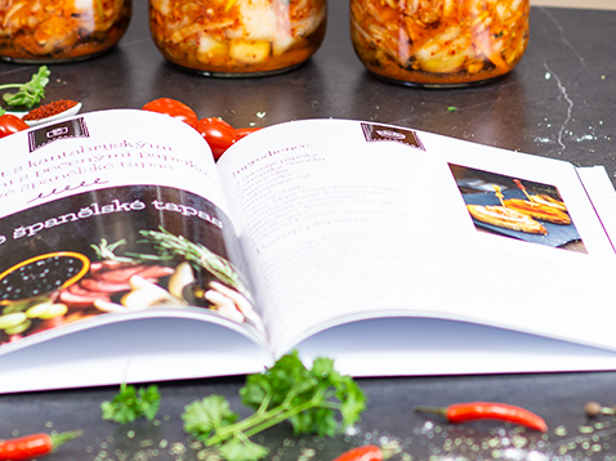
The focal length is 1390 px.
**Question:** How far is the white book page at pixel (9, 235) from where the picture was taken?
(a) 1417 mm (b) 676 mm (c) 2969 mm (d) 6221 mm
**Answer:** (b) 676 mm

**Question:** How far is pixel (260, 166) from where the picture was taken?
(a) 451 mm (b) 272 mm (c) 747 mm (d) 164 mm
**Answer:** (c) 747 mm

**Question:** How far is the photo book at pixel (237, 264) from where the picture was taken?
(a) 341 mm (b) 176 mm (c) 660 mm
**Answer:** (c) 660 mm

